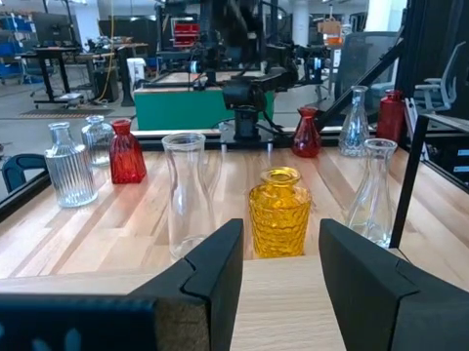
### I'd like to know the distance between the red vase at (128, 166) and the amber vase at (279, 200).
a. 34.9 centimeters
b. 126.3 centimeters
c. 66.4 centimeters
a

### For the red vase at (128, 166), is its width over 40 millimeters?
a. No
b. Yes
b

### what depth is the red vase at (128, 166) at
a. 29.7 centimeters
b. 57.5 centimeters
b

